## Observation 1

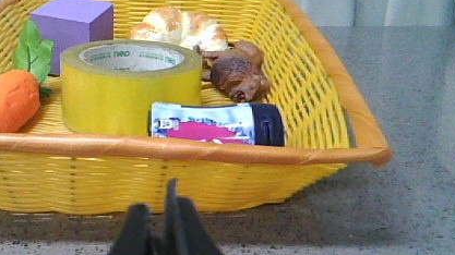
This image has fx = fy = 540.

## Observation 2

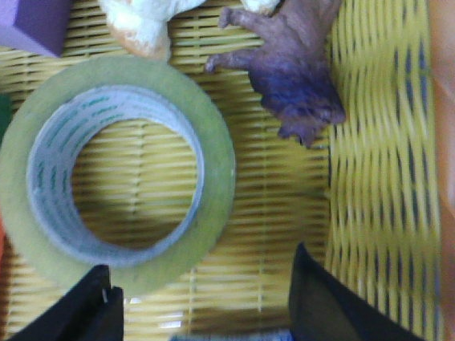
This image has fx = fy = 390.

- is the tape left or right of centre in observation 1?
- left
